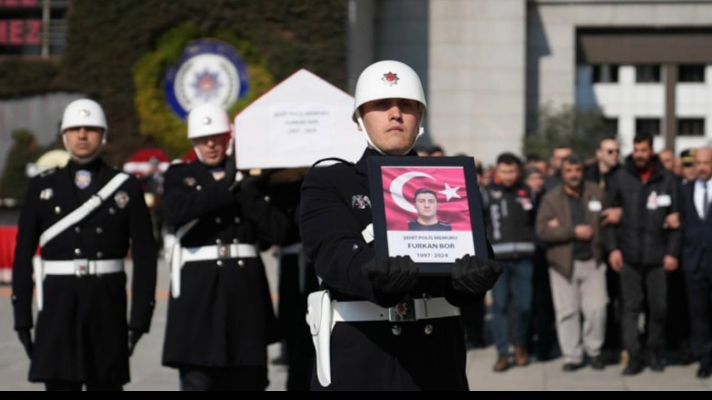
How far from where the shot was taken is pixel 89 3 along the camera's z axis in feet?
103

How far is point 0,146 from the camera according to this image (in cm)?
3164

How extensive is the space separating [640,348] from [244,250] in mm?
4900

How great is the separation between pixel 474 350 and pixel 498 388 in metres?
2.45

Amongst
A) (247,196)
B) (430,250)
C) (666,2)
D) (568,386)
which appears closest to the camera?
(430,250)

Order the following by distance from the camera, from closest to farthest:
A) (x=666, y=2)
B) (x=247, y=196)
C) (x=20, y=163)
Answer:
(x=247, y=196)
(x=20, y=163)
(x=666, y=2)

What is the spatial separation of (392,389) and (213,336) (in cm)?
349

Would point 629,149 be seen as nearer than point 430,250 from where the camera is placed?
No

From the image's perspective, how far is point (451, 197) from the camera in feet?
14.0

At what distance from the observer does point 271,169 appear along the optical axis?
7848 millimetres

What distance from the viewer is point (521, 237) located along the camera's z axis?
1189 cm

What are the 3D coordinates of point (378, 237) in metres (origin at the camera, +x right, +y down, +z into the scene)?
(0.07, 0.12, 4.11)

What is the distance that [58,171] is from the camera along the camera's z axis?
737 cm

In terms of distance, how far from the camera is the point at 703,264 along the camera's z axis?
37.2 feet

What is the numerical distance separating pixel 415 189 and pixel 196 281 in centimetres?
386

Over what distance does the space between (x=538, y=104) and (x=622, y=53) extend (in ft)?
9.57

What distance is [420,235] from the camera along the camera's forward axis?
4133 mm

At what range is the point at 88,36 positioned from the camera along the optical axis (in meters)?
31.5

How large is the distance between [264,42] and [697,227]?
69.9ft

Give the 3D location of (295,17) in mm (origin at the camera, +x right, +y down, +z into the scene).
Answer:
(-1472, -4431, 31734)

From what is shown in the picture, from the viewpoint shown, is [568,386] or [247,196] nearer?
[247,196]

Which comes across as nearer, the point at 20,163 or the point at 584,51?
the point at 20,163

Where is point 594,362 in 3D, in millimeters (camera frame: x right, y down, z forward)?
(2146, 1457, 11727)
